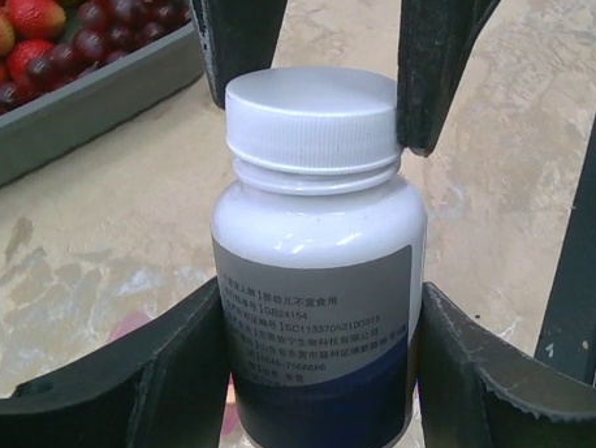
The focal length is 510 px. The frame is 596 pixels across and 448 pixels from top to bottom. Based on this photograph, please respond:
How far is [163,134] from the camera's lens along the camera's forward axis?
39.3 cm

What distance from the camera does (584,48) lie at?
0.431 meters

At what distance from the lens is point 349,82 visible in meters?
0.110

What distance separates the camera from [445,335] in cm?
10.0

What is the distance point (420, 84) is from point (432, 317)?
53 mm

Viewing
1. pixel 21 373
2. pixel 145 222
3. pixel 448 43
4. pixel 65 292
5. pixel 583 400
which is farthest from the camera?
pixel 145 222

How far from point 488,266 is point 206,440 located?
0.251 meters

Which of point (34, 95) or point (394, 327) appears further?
point (34, 95)

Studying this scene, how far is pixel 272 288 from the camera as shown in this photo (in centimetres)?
10.5

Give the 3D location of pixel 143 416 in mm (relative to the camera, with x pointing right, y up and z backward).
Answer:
(-24, -30, -83)

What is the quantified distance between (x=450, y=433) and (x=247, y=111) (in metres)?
0.072

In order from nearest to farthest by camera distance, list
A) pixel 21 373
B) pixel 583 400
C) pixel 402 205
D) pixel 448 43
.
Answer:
pixel 583 400
pixel 448 43
pixel 402 205
pixel 21 373

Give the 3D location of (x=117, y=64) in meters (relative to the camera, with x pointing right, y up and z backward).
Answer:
(-0.117, 0.105, -0.343)

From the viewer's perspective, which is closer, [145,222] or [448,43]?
[448,43]

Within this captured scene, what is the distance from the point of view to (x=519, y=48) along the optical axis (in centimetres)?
43.3

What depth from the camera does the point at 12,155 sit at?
0.347m

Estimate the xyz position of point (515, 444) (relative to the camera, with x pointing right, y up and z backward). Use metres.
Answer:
(0.026, -0.026, -0.058)

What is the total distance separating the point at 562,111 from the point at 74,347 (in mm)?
390

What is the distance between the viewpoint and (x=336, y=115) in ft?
0.308

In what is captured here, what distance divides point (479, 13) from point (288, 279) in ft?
0.220

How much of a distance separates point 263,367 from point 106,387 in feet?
0.144

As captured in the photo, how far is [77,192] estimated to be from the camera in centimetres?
36.8
